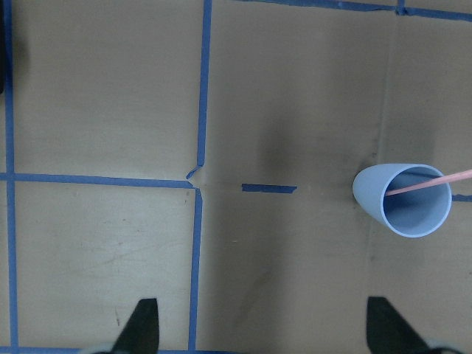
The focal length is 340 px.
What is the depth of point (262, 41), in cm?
43.1
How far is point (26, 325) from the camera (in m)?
0.461
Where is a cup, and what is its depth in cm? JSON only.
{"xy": [415, 213], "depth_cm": 40.5}
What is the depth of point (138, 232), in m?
0.453
